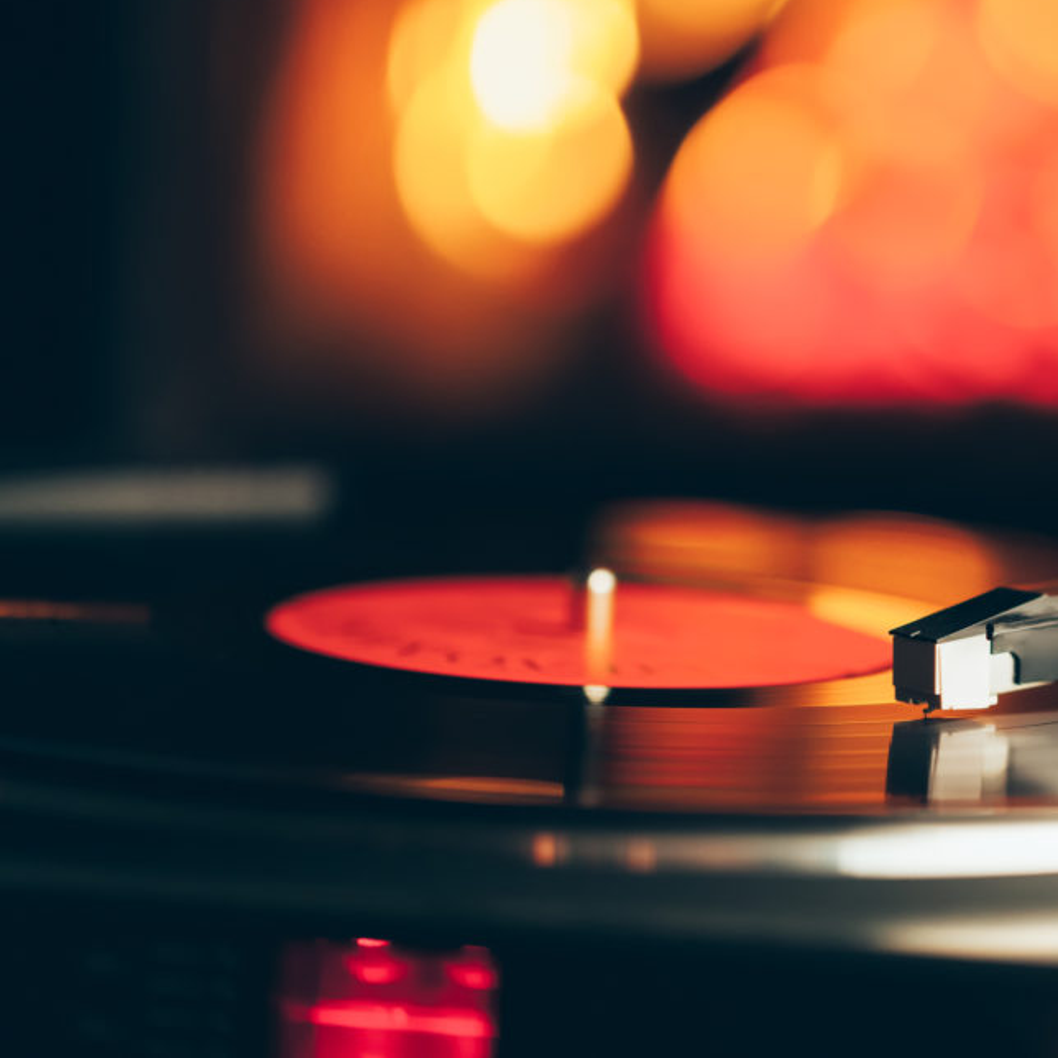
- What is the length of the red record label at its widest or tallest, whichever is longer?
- 10.0 cm
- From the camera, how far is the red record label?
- 37.9 cm
